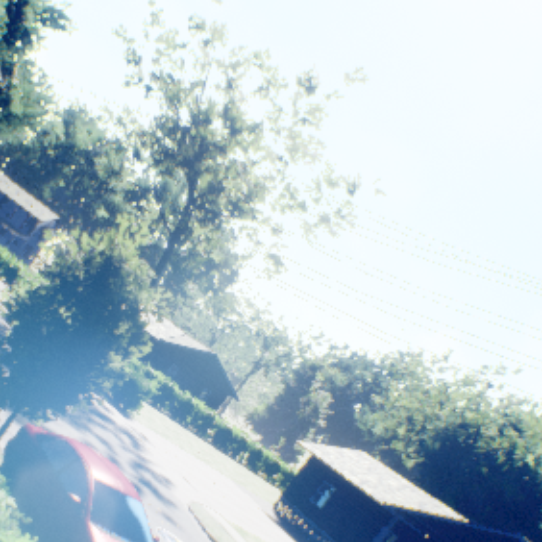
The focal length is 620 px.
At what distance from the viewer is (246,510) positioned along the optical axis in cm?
3008

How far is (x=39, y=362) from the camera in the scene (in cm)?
1003

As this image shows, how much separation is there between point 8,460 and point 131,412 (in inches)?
883

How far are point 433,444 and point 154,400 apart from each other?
2956 cm

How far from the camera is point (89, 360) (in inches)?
414

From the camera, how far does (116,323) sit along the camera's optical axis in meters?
11.3

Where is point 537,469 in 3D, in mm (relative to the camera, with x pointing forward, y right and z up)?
(56416, 23052, -17999)

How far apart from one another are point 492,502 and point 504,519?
6.46 metres

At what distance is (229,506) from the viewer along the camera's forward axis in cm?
2740

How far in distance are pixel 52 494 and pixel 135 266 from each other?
4316 mm

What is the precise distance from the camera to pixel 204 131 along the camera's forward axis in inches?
1629

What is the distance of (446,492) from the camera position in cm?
6242

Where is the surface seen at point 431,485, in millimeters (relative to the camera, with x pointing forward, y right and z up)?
(58804, 14923, -20650)

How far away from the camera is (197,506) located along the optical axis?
21494 millimetres

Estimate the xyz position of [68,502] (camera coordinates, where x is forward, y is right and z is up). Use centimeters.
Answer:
(926, -333, -381)

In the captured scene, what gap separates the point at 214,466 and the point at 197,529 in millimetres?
19621

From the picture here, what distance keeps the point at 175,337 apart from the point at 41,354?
163 feet

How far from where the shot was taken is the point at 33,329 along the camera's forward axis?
1037 centimetres
